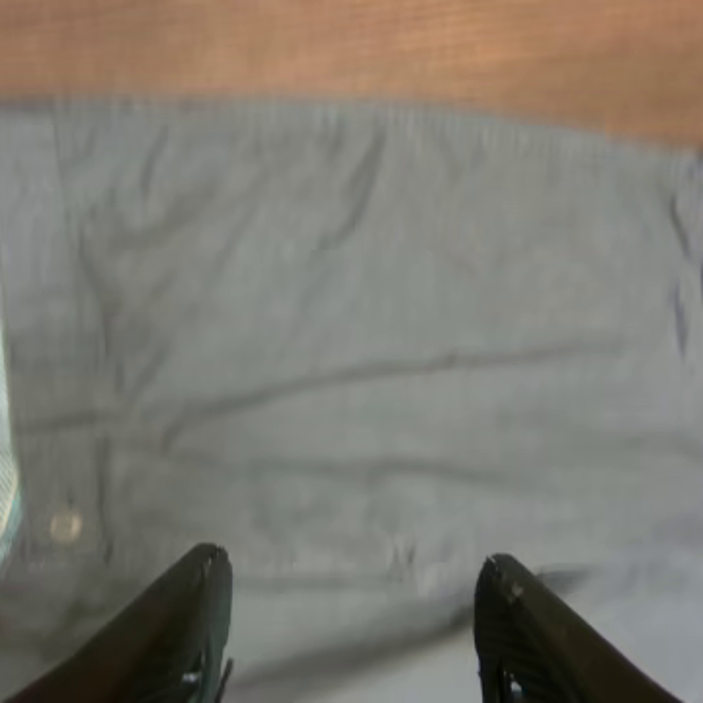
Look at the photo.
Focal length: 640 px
The gripper should back off from the grey cloth seen at [391, 329]; which way should it move sideways?
1) left 2) right
1
Would going 17 inches forward take the gripper's fingertips beyond the grey cloth seen at [391, 329]?
1) Yes 2) No
1
